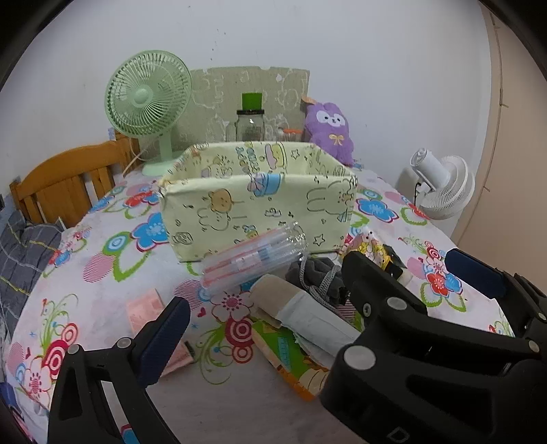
What's the camera's distance to pixel [294, 311], in centimetres? Reply in plain English.
Depth: 14.5cm.
How far does the camera sit from pixel [390, 121], in centimetres? Reply in plain English.
Approximately 61.9cm.
Seen from the camera, which is farther off, pixel [202, 204] or pixel [387, 133]? Reply in plain English.
The more distant is pixel [387, 133].
what depth is pixel [144, 198] at
(in centimetres) Reply in plain English.
It's 35.3cm away.
Tell me whether pixel [310, 368] is closer to the camera than pixel [314, 170].
yep
Pixel [202, 204] and pixel [294, 311]: distance, in centimetres? Reply in plain English.
roughly 12.0cm
Please determine how far apart pixel [144, 198] and pixel [387, 133] are. (in centimetres) Reply in plain English.
approx 81.6cm
Please determine how far apart pixel [314, 170] and pixel [310, 368] are. (in centimetres) Reply in plain English.
It comes to 25.4cm.
